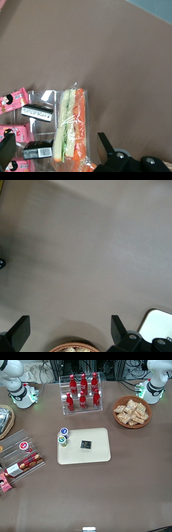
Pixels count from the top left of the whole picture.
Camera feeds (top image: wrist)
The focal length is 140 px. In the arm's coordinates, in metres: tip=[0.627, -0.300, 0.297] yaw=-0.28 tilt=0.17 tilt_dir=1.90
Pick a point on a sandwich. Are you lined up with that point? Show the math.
Sandwich: at (72, 124)
Spot straight below the gripper: (67, 115)
Error right in the image ≈ 0.010 m
Error up in the image ≈ -0.013 m
Image right, in the arm's axes = (cos(yaw), sin(yaw)) = (cos(-0.28), sin(-0.28)) = (0.961, -0.276)
Image up, in the arm's axes = (-sin(yaw), cos(yaw)) = (0.276, 0.961)
Move = error right × image right + error up × image up = 0.010 × (0.961, -0.276) + (-0.013) × (0.276, 0.961) = (0.006, -0.015) m
New position = tip + move = (0.627, -0.300) + (0.006, -0.015) = (0.633, -0.315) m
Distance to move = √(0.006² + (-0.015)²) = 0.016 m
Lined up (within 0.02 m)? 0.016 < 0.02, so yes
